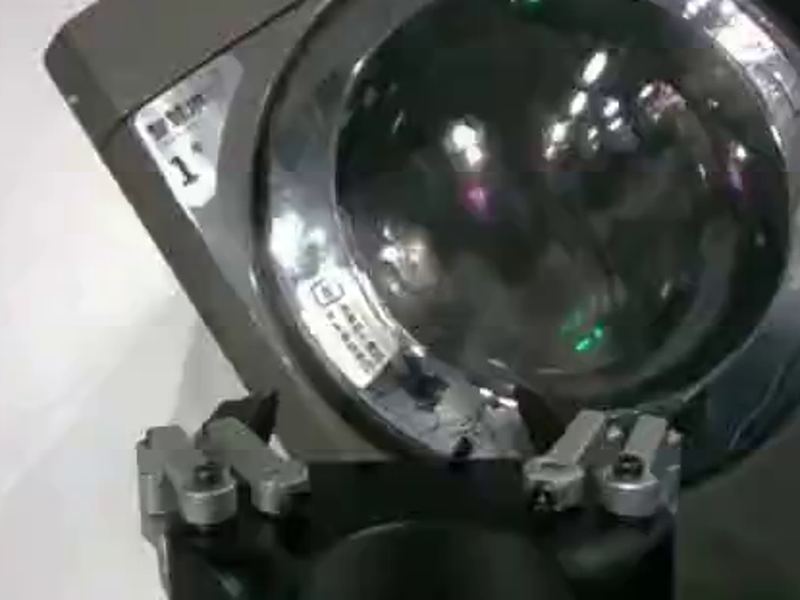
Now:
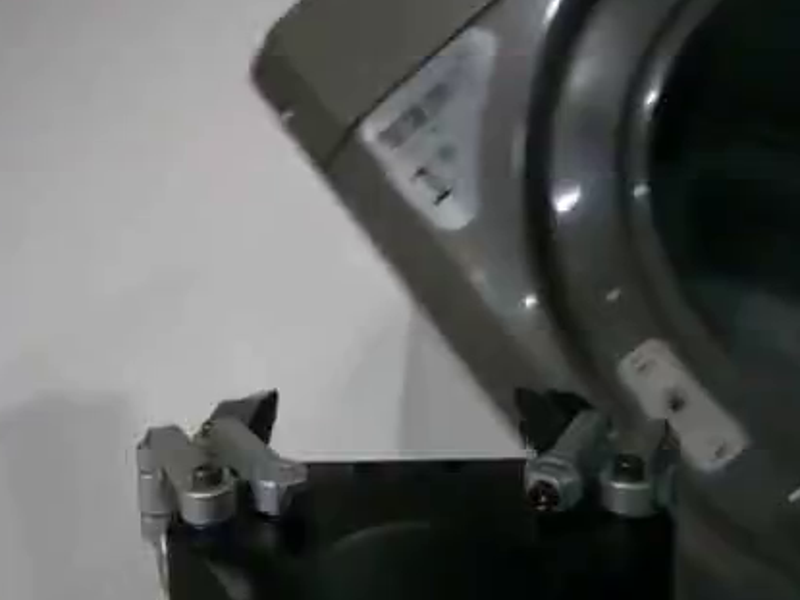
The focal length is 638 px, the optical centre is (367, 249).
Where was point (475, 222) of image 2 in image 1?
[213, 201]
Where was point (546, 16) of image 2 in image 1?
[282, 58]
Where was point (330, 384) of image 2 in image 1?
[120, 344]
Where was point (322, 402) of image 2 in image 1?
[111, 359]
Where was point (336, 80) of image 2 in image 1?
[116, 78]
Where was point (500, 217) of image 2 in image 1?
[229, 199]
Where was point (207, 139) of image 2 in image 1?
[12, 98]
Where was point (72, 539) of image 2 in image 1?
out of view
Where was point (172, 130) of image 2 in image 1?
out of view
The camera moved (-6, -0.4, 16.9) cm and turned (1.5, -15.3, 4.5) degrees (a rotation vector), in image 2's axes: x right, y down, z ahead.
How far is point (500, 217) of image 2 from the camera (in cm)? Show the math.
Match in image 1: (229, 199)
Lens distortion: small
Without the rotation = (229, 199) rotated by (-1.5, 15.3, -4.5) degrees = (399, 221)
Parallax in x = 399 - 500 = -101 px
Pixels from centre = 399 - 367 = 32 px
Depth = (focal length × move right - pixels from centre × move ahead) / parallax = (638 × (-6) - 32 × 16.9) / (-101) = (-3828 - 540.8) / (-101) = -4368.8 / (-101) = 43.3 cm
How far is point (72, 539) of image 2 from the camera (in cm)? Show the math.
Match in image 1: out of view, so can't triangulate
Depth ≈ 130.4 cm
